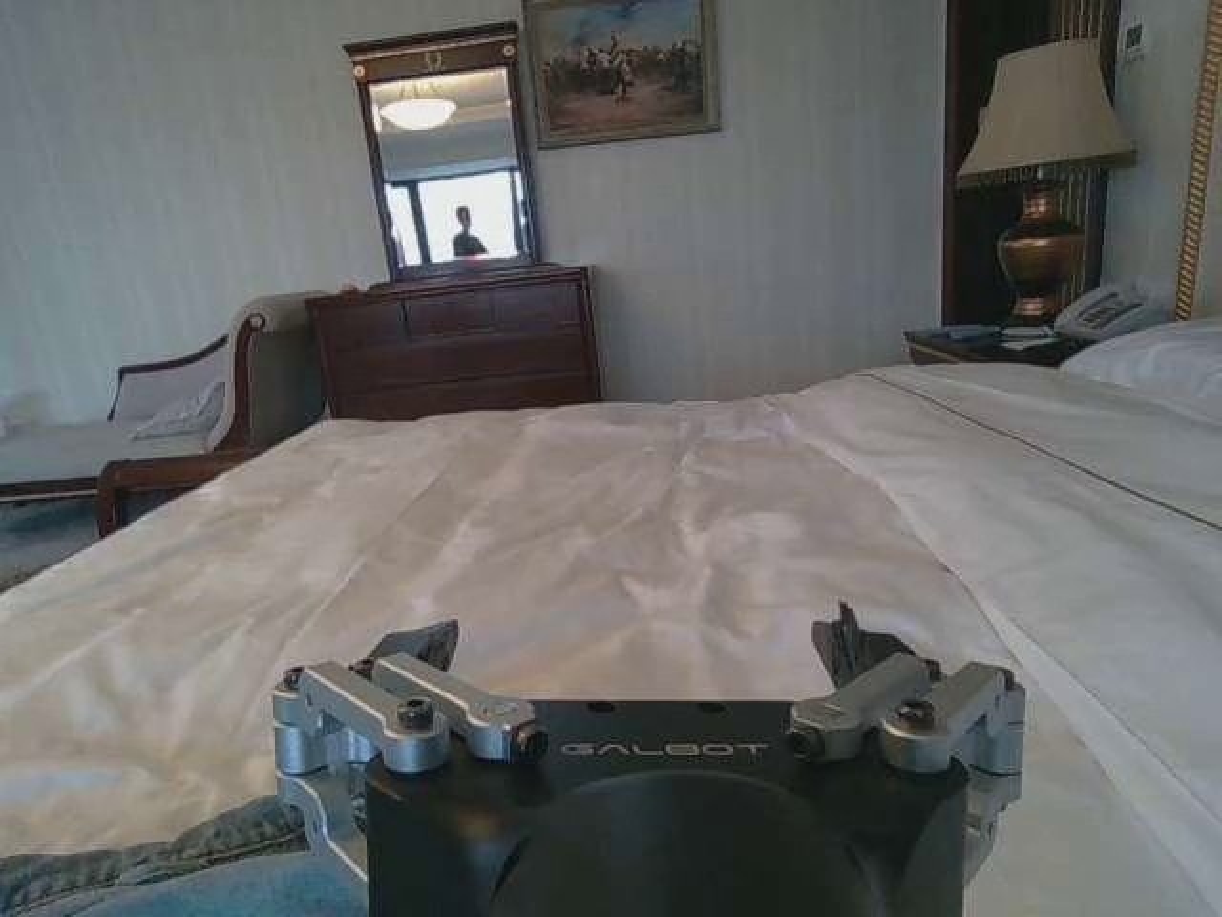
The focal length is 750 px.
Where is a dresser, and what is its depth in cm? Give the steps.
Pixel: (478, 342)
Opposite edges: (321, 359), (594, 331)
Size in pixels = √((594 - 321)² + (359 - 331)²) = 274 px
Real size ≈ 114.5 cm
Depth = focal length × real size / size in pixels = 750 × 114.5 / 274 = 313.4 cm
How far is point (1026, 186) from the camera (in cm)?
208.1
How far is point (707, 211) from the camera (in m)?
3.34
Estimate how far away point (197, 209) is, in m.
3.42
